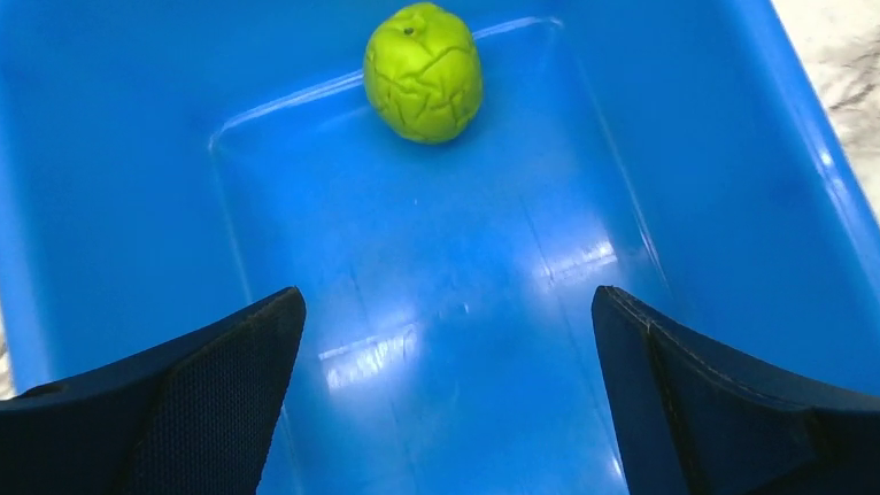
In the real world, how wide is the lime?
Approx. 62 mm.
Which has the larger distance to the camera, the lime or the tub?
The lime.
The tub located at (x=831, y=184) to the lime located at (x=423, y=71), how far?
Approx. 179 mm.
